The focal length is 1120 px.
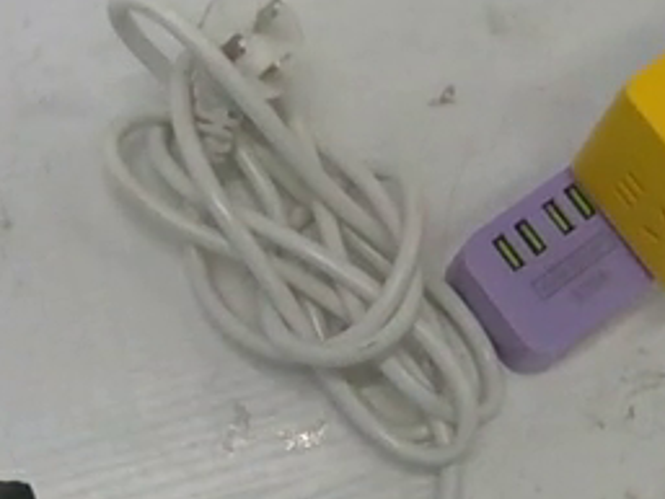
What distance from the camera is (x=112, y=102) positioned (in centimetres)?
40.7

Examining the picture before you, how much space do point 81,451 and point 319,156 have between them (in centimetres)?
12.7

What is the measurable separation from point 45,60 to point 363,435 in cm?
17.3

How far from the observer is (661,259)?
35.6 cm

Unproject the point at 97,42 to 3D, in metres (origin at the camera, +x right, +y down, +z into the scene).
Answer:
(-0.083, -0.072, 0.414)

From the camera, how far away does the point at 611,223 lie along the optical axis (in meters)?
0.371

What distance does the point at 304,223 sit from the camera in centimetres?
38.8

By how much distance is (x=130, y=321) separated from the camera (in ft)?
1.261

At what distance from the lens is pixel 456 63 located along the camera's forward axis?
16.60 inches

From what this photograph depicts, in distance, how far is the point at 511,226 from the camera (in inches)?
14.67

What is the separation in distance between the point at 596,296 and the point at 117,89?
182mm

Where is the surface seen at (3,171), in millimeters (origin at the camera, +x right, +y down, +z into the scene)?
(-112, -26, 397)

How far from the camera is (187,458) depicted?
372mm

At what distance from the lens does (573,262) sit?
1.212 ft

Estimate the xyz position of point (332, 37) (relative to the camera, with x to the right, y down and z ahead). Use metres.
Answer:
(0.001, -0.076, 0.421)

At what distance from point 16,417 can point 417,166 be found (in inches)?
6.44

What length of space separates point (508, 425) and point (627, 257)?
0.231 feet

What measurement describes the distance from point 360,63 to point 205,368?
0.413 ft
